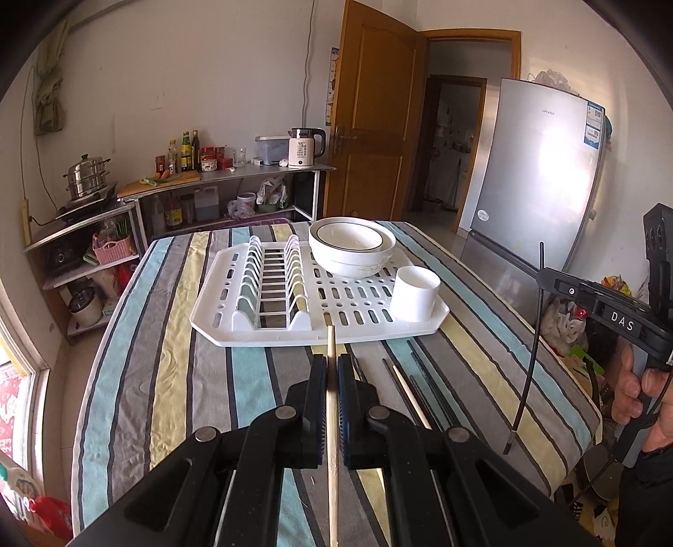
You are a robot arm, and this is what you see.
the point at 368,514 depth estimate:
16.8 centimetres
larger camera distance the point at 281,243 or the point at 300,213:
the point at 300,213
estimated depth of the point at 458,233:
292.3 centimetres
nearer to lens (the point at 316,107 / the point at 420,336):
the point at 420,336
